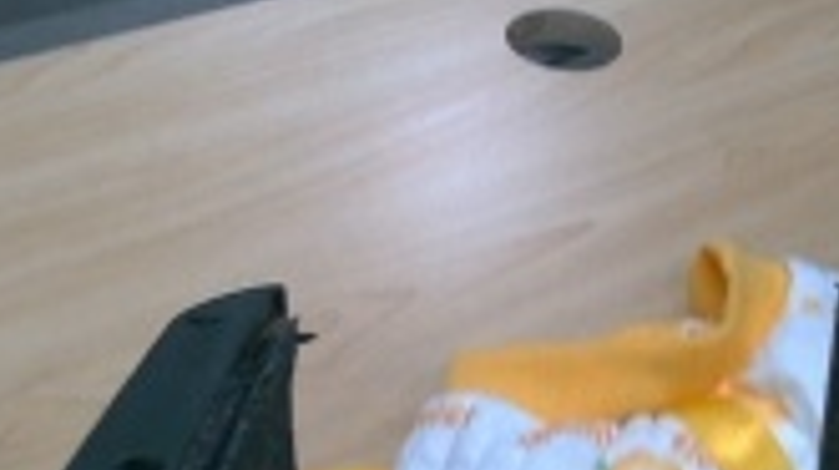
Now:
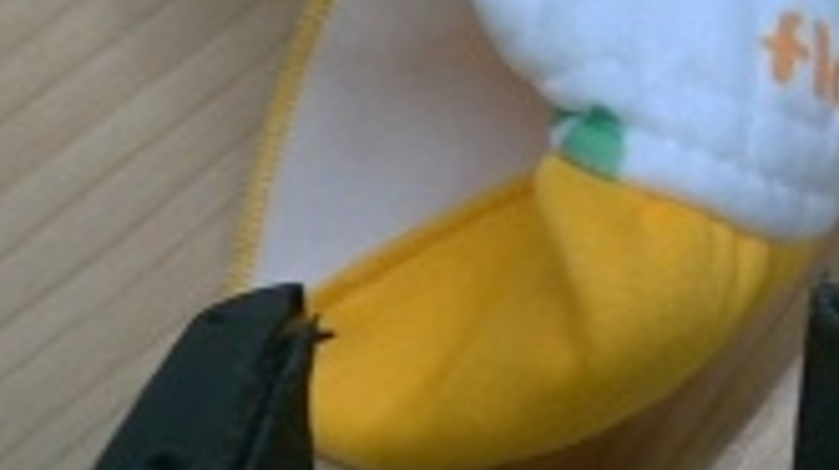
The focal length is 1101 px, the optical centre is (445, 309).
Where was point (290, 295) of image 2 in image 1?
on the gripper
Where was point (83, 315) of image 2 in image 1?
out of view
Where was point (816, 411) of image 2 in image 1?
on the gripper
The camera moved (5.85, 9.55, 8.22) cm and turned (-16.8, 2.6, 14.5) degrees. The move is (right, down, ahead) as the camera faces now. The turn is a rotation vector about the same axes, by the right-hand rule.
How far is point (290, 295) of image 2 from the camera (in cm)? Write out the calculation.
In image 1: it moves with the camera, so can't triangulate
Depth by eye ≈ 9.6 cm
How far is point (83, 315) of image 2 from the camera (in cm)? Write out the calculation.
In image 1: out of view, so can't triangulate
Depth by eye ≈ 14.4 cm
